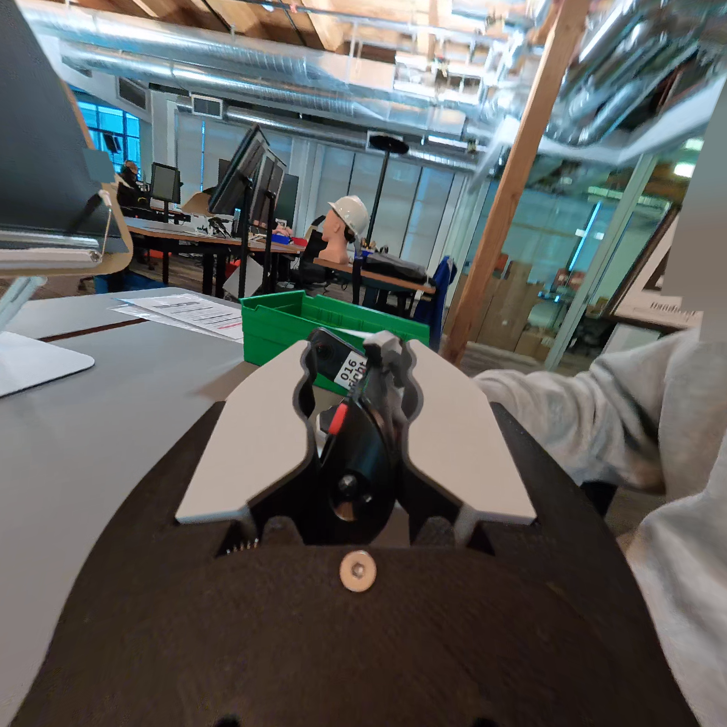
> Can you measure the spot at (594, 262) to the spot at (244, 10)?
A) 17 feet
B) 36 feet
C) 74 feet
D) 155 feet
A) 17 feet
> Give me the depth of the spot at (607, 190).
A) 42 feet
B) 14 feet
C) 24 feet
B) 14 feet
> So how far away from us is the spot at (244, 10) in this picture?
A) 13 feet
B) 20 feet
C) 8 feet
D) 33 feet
A) 13 feet
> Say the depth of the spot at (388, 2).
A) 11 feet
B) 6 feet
A) 11 feet
